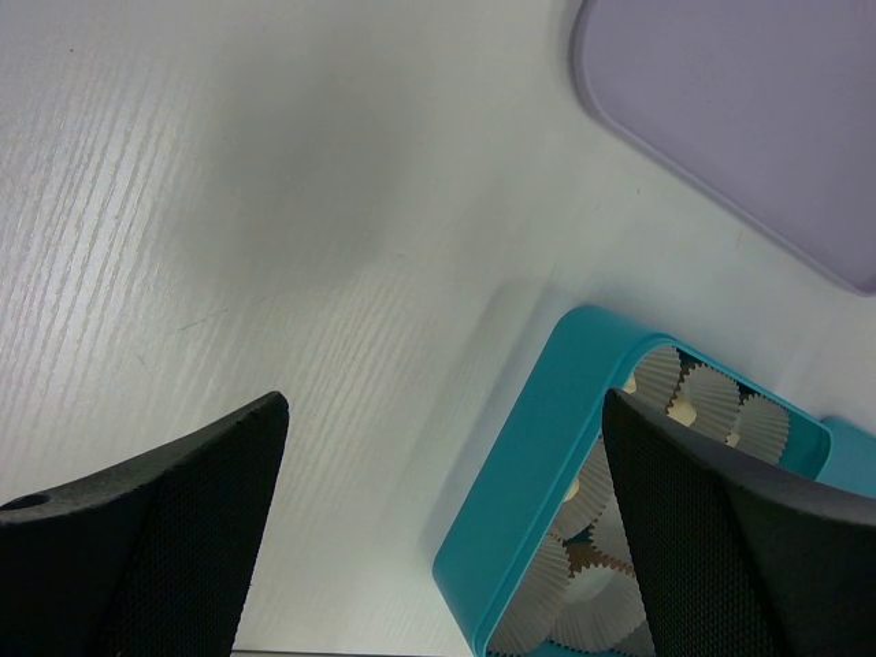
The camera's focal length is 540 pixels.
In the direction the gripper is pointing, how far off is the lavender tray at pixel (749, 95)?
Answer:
20.0cm.
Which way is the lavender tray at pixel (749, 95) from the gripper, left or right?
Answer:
Right, as far as I can tell.
